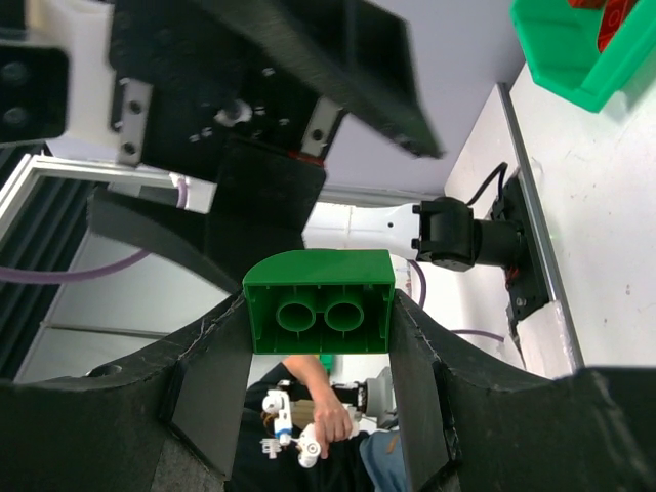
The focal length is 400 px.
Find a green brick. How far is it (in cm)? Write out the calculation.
Position in the image: (318, 301)
Edges: (247, 301), (392, 301)
Apparent size = 392 - 247 = 145 px
Physical size ~ 4.7 cm
Distance = focal length * physical size / apparent size = 400 * 4.7 / 145 = 13.0 cm
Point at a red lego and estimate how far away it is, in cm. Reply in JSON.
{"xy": [611, 21], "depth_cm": 37.9}
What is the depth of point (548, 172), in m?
0.507
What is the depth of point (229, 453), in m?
0.111
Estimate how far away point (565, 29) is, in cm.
44.3
